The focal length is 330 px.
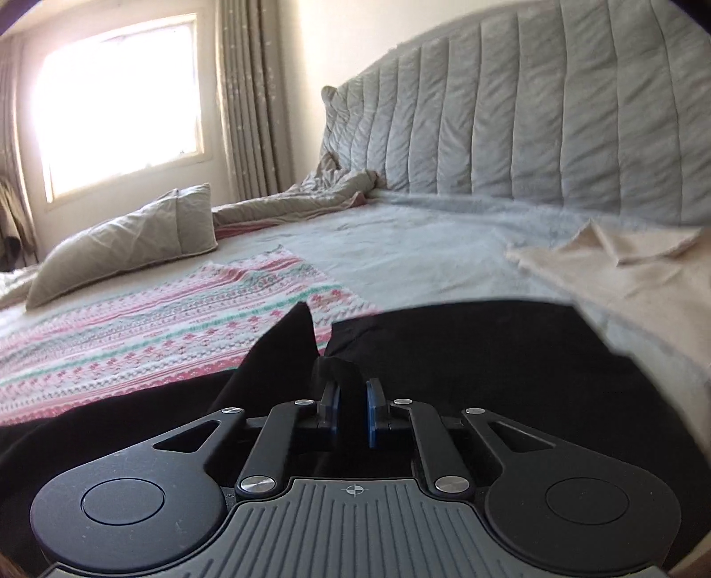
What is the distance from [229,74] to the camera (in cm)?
192.1

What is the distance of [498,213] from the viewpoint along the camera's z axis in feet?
2.357

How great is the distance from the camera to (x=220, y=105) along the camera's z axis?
2.039 metres

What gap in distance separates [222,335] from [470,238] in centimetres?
49.3

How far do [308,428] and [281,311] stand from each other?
33.5cm

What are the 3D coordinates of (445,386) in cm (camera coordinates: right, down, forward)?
(4.7, 4.2, 17.1)

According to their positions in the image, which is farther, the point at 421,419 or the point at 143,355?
the point at 143,355

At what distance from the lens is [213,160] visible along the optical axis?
2.240 m

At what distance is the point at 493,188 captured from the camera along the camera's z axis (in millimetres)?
755

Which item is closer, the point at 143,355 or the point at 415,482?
the point at 415,482

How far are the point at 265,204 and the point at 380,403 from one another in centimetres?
112.9

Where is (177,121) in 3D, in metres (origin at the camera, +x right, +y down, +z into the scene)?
(-1.454, -1.496, 2.055)

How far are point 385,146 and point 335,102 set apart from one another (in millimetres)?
589

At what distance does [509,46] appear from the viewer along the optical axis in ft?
1.974

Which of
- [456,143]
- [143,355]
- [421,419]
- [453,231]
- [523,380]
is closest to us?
[421,419]

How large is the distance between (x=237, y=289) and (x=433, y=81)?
35.77 inches

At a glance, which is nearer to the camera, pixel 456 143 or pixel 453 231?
pixel 453 231

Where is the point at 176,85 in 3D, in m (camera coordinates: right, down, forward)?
(-1.468, -1.797, 1.924)

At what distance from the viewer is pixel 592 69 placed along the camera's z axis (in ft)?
1.421

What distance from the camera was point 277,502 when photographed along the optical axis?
2.04 inches

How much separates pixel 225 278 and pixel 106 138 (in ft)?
8.231

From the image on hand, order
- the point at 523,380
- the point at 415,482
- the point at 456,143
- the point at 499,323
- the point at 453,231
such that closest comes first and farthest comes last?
1. the point at 415,482
2. the point at 523,380
3. the point at 499,323
4. the point at 453,231
5. the point at 456,143

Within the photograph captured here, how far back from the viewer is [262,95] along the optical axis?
2.125 m
